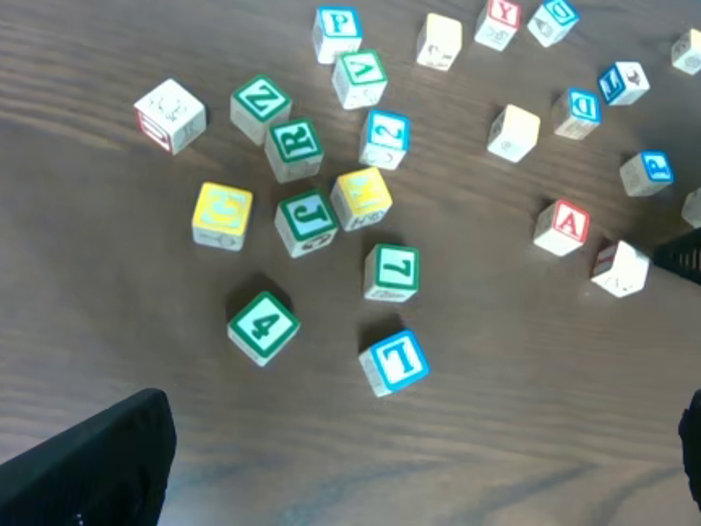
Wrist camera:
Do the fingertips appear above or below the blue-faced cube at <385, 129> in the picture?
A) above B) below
B) below

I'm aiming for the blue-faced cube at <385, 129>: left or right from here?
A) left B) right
A) left

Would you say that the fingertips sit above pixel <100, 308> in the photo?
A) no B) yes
A) no

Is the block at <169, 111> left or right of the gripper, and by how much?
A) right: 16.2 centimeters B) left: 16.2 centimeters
B) left: 16.2 centimeters

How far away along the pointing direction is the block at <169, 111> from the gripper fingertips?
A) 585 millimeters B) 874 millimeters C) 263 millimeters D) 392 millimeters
C) 263 millimeters

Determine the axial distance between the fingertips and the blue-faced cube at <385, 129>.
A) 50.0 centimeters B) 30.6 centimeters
B) 30.6 centimeters

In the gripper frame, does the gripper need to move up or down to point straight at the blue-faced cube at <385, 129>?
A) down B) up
A) down

